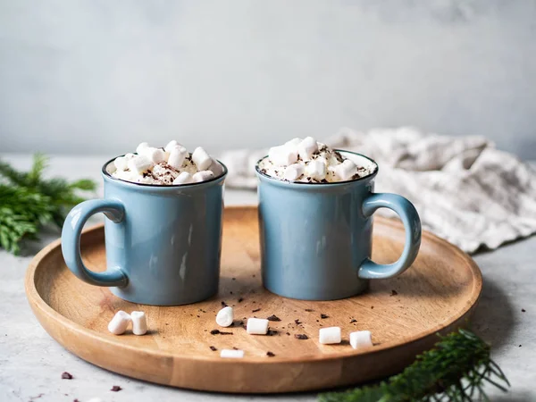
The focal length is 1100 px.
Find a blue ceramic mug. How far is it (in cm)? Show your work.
Position in the image: (326, 234)
Endpoints: (262, 243), (419, 223)
Span in the image = √((419 − 262)² + (243 − 223)²) = 158 px
Physical span ≈ 11.6 cm
Distance = focal length × physical span ÷ span in the image = 1100 × 11.6 ÷ 158 = 80.8 cm
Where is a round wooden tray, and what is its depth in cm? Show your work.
Position in the image: (240, 289)
Endpoints: (40, 322), (473, 307)
Span in the image = √((473 − 40)² + (322 − 307)²) = 433 px
Physical span ≈ 30.6 cm
Distance = focal length × physical span ÷ span in the image = 1100 × 30.6 ÷ 433 = 77.7 cm
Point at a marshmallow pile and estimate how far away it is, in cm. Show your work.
Position in the image: (311, 163)
Endpoints: (263, 159), (374, 170)
Span in the image = √((374 − 263)² + (170 − 159)²) = 112 px
Physical span ≈ 8.2 cm
Distance = focal length × physical span ÷ span in the image = 1100 × 8.2 ÷ 112 = 80.5 cm
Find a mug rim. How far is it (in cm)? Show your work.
Position in the image: (161, 185)
Endpoints: (103, 175), (224, 178)
Span in the image = √((224 − 103)² + (178 − 175)²) = 121 px
Physical span ≈ 8.8 cm
Distance = focal length × physical span ÷ span in the image = 1100 × 8.8 ÷ 121 = 80.0 cm
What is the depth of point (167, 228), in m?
0.786
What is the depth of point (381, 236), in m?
0.957
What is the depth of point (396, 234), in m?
0.952
